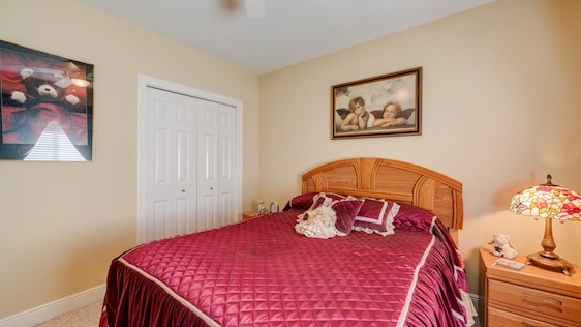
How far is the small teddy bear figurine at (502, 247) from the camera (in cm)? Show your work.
Edge pixels: (491, 251), (517, 251)
Actual size ≈ 18.9 cm
Size in the image = 517 − 491 = 26 px
Focal length ≈ 250 px
Distance from the camera = focal length × actual size ÷ size in the image = 250 × 18.9 ÷ 26 = 181.7 cm
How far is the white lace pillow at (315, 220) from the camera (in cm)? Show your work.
Edge pixels: (294, 226), (335, 227)
Actual size ≈ 32.6 cm
Size in the image = √((335 − 294)² + (227 − 226)²) = 41 px
Distance from the camera = focal length × actual size ÷ size in the image = 250 × 32.6 ÷ 41 = 198.8 cm
